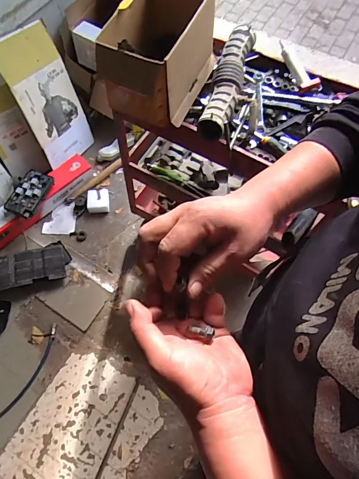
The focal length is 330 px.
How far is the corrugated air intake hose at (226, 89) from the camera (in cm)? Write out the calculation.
Edge pixels: (246, 25), (209, 139)
True span ≈ 33.1 cm
Span in the image = √((246 - 209)² + (139 - 25)²) = 120 px
Depth = focal length · true span / span in the image = 330 · 33.1 / 120 = 91.0 cm
